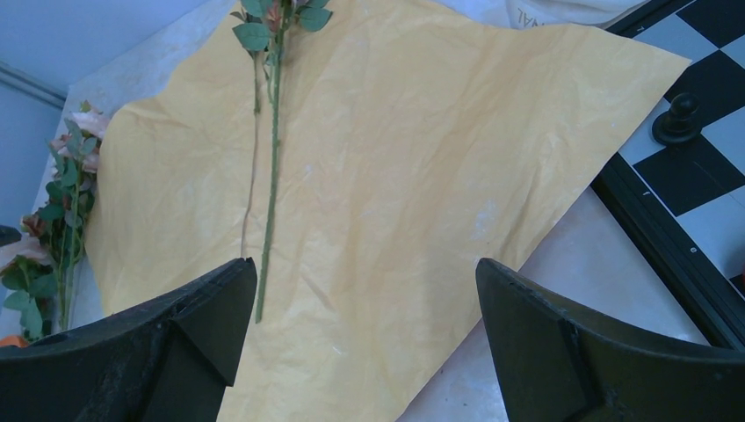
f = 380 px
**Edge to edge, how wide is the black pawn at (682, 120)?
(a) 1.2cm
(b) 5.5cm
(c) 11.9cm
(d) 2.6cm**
(d)

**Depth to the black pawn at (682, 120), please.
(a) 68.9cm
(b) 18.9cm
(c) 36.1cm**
(b)

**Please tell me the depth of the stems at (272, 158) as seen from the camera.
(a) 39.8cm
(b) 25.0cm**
(a)

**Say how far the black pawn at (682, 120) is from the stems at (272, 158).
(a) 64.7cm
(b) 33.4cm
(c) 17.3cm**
(b)

